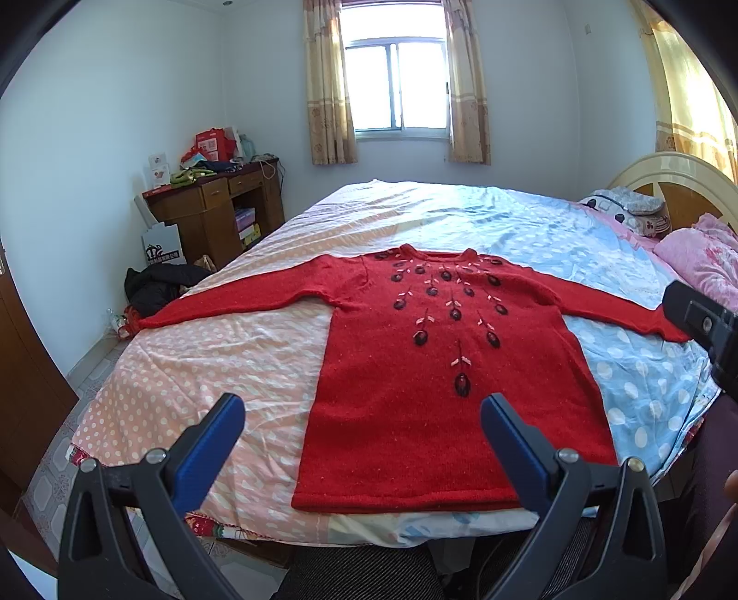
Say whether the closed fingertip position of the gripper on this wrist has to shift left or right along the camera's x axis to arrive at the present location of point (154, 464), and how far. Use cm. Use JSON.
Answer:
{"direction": "left", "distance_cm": 5.9}

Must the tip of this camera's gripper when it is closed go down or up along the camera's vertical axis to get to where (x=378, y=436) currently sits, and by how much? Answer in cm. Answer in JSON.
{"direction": "down", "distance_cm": 8.8}

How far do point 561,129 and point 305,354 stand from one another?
265.8cm

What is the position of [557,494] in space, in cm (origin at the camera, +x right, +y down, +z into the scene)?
(5.1, 4.6, 4.8)

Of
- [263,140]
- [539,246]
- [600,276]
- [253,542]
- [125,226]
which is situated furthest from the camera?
[263,140]

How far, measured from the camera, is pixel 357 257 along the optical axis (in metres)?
0.572

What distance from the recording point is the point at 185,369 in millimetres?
319

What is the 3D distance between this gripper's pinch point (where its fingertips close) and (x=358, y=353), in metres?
0.217

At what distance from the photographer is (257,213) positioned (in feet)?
7.100

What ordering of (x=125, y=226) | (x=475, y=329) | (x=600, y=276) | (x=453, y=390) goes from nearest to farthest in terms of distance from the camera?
(x=453, y=390) < (x=475, y=329) < (x=600, y=276) < (x=125, y=226)

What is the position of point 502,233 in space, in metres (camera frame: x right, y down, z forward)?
(0.399, -0.227, 0.690)

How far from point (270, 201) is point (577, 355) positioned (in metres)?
2.427

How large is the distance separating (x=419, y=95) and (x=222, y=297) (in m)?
2.356

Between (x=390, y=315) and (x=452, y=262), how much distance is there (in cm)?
22.4

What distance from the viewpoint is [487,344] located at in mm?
348

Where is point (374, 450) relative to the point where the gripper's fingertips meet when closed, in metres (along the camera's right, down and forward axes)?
(0.015, 0.099, 0.125)

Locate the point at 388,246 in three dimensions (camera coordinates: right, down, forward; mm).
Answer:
(65, -155, 623)

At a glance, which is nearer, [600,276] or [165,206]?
[600,276]

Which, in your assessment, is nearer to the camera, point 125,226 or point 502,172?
point 125,226

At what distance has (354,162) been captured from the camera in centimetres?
212.6

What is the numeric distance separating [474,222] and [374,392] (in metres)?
0.680

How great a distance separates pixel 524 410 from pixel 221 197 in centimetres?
194.5

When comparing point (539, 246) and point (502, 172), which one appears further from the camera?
point (502, 172)

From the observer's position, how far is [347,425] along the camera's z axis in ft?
0.897

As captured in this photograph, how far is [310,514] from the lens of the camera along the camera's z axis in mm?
210

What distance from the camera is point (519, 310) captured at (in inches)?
15.77

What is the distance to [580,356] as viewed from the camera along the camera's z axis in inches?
11.97
